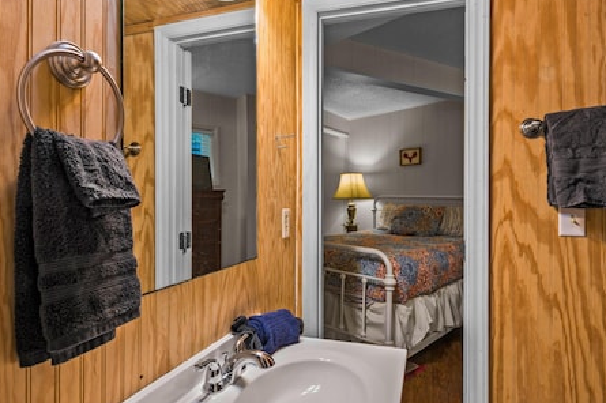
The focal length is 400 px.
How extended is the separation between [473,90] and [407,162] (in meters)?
2.53

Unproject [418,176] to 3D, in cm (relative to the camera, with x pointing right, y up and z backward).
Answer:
(113, 24, -382)

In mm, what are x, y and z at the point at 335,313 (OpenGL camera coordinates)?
(204, -683, -2407)

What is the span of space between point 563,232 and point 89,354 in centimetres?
130

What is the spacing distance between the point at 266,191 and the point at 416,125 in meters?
2.89

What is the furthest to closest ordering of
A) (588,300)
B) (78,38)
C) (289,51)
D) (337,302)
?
(337,302) → (289,51) → (588,300) → (78,38)

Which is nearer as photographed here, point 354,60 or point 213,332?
point 213,332

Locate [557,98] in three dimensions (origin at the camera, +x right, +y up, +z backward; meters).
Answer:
(0.80, 0.32, -1.22)

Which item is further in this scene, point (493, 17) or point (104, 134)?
point (493, 17)

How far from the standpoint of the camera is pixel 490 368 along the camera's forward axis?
131 centimetres

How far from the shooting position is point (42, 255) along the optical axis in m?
0.51

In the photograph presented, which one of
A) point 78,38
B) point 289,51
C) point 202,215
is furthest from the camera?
point 289,51

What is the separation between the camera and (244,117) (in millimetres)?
1167

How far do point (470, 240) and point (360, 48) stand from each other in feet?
6.61

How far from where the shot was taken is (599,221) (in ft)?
3.89

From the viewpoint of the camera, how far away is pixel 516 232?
1277 millimetres

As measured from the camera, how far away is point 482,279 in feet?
4.28

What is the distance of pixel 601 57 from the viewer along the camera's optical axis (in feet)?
3.87

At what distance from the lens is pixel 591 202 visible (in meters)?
1.02

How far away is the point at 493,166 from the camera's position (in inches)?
51.3

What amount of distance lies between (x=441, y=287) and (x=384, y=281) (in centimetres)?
74

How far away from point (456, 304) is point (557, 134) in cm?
212

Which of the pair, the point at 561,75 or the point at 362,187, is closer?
the point at 561,75
